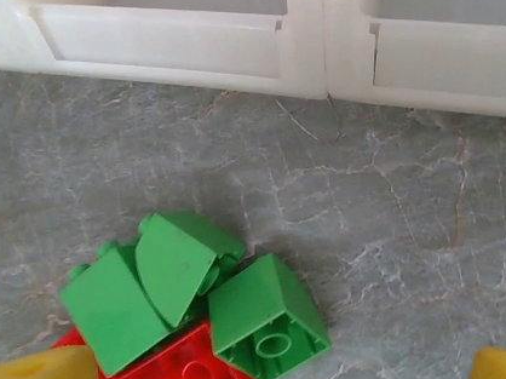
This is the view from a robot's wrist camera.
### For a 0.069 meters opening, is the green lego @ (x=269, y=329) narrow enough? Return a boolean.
True

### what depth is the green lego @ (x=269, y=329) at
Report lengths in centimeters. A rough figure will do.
17 centimeters or so.

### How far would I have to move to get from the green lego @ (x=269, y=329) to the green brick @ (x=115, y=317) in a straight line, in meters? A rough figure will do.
About 0.06 meters apart.

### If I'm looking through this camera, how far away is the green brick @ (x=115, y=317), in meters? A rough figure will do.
It's 0.18 meters away.

